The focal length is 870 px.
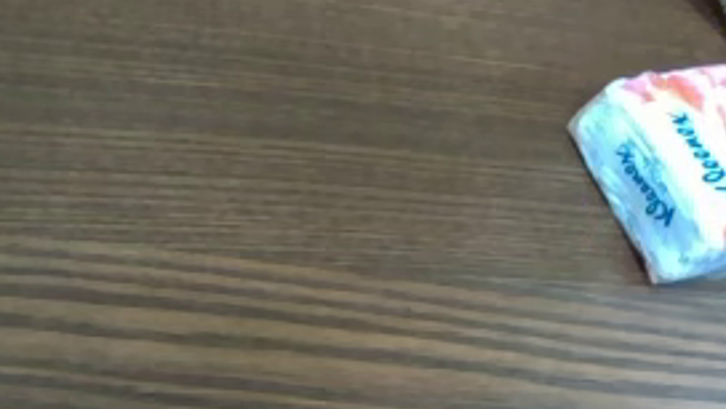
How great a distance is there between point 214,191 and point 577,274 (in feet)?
0.340

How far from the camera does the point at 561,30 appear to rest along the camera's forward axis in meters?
0.289

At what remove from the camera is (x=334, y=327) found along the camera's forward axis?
21.9cm

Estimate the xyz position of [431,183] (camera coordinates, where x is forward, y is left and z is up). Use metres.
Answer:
(0.248, -0.018, 0.006)

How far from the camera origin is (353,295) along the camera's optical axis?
22.5 cm

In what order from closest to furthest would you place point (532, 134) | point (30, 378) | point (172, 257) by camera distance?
1. point (30, 378)
2. point (172, 257)
3. point (532, 134)

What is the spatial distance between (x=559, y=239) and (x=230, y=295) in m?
0.097

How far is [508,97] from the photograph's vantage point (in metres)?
0.270

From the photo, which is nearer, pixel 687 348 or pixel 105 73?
pixel 105 73

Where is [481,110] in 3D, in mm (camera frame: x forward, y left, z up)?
(264, -34, 28)

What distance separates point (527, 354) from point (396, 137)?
0.226 feet

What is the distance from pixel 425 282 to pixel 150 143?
0.081 m

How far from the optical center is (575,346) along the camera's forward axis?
24.1 cm

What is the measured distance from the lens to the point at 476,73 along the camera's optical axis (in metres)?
0.270

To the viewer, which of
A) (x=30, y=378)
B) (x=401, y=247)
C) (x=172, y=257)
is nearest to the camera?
(x=30, y=378)

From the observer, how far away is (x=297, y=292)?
0.220m

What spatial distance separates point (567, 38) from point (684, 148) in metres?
0.064

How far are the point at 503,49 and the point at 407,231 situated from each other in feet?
0.244

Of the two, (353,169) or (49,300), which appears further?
(353,169)

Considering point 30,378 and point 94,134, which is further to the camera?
point 94,134

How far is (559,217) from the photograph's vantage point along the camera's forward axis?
257 millimetres

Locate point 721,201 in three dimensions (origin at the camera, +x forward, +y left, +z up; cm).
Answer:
(23.6, -9.1, 0.1)

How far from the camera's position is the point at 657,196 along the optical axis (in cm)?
24.2
